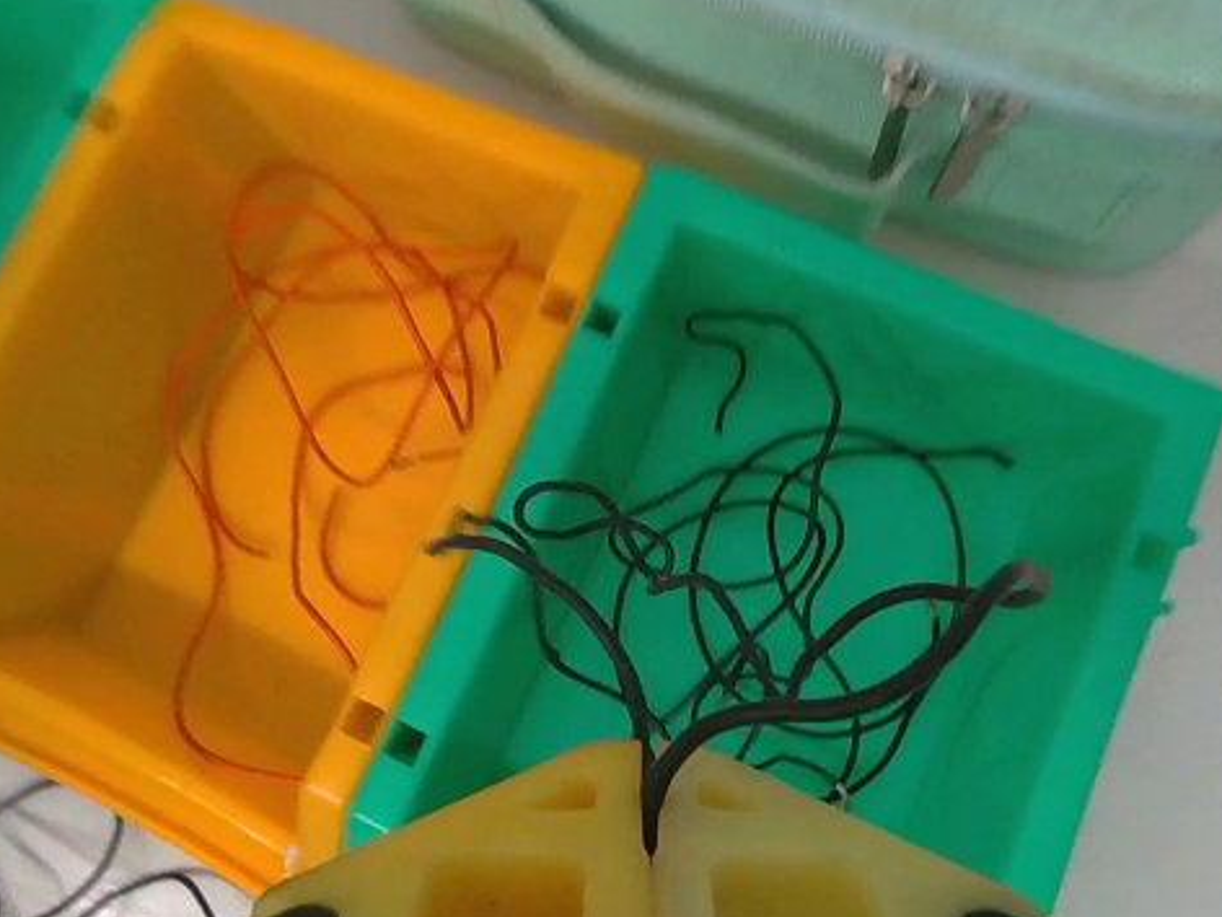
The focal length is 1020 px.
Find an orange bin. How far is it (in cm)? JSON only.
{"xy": [148, 511], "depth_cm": 28.1}
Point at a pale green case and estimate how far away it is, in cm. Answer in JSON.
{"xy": [1029, 32], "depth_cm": 19.6}
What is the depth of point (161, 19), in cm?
22.6
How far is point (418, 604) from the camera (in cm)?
19.4
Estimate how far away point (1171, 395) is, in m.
0.190
